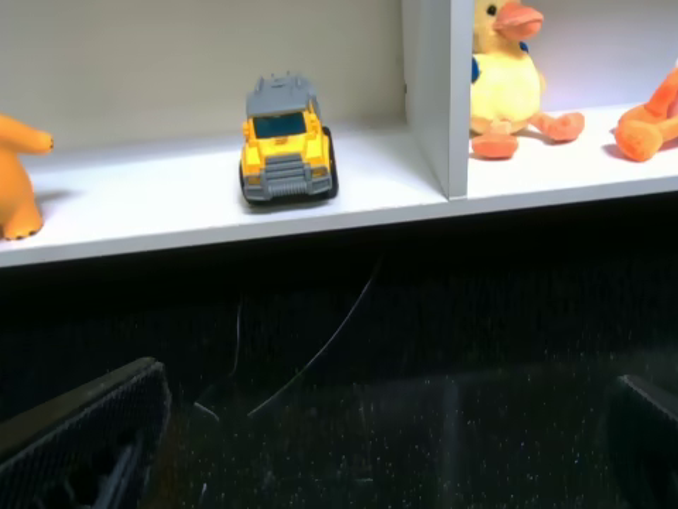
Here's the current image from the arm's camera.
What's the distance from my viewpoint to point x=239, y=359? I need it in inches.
Roughly 12.9 in
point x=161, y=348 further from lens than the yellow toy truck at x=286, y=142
Yes
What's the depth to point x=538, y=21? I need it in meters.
Roughly 0.314 m
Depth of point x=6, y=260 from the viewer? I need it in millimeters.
Roughly 306 mm
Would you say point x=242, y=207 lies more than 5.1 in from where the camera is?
Yes
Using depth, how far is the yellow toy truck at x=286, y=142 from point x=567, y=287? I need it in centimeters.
Roughly 23.8 cm
